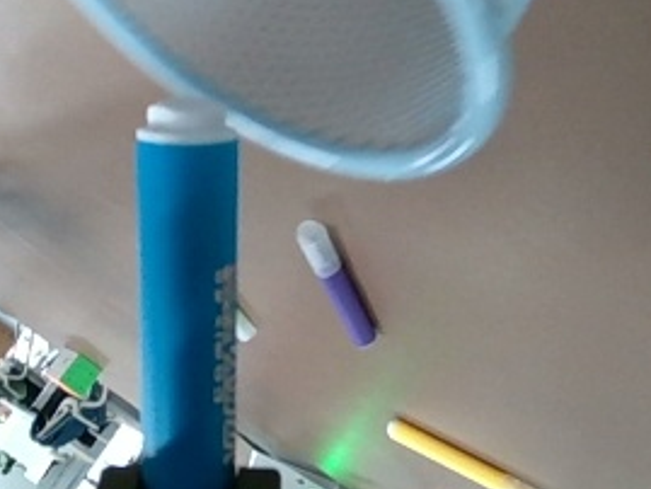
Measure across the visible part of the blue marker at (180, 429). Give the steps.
True size ≈ 1.4 cm
Edge pixels: (143, 429), (233, 429)
Size in pixels = 233 - 143 = 90 px
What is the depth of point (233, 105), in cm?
18.2
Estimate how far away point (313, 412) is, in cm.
91.5
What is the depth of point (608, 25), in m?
0.248
